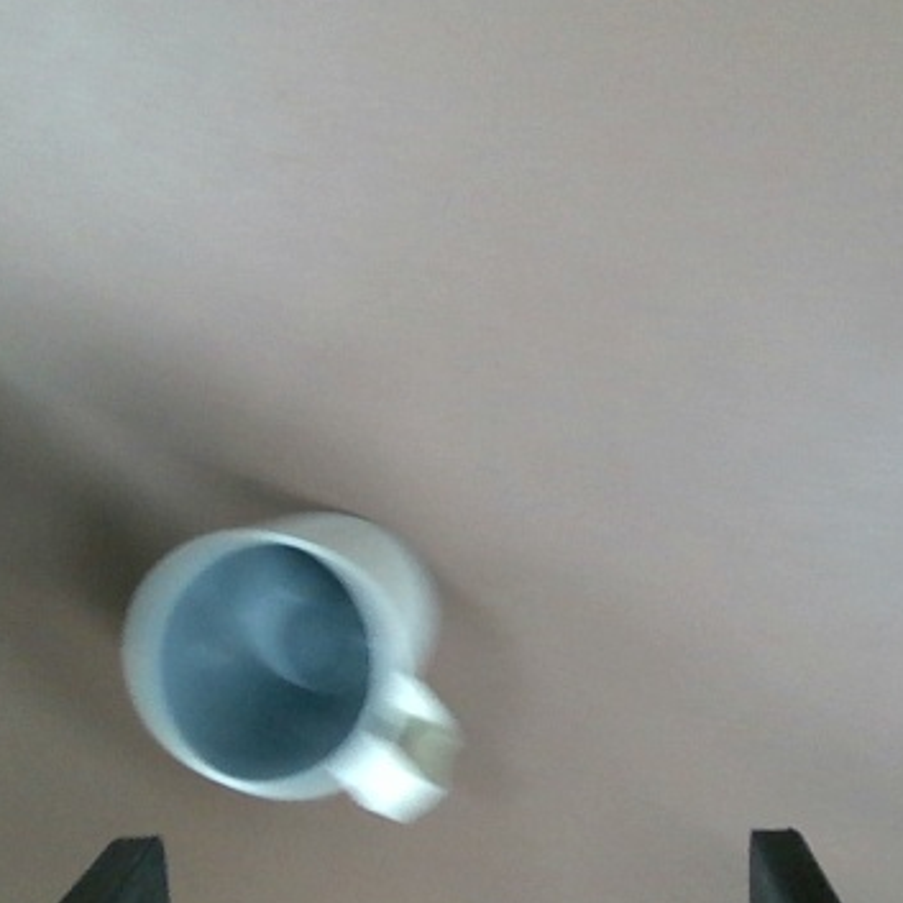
Is the cup found on the right side of the jaws from the camera's view?
[a] Yes
[b] No

[b]

Along the line the hand is pointing, how far ahead of the fingertips does the cup lie?
[a] 21.4 centimetres
[b] 9.9 centimetres
[c] 46.6 centimetres

[a]

